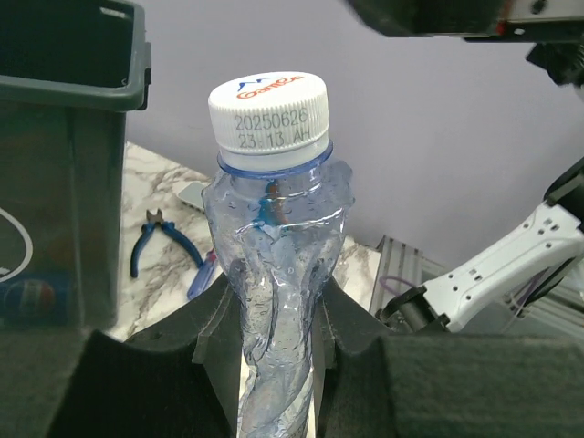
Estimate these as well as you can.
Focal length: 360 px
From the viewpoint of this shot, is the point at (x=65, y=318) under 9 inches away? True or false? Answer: False.
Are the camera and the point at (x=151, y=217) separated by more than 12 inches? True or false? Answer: True.
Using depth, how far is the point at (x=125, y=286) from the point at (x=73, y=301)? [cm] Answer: ~12.8 centimetres.
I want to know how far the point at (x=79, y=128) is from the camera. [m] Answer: ~0.258 metres.
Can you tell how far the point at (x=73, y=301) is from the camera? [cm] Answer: ~40.0 centimetres.
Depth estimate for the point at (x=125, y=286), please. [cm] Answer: ~52.8 centimetres.
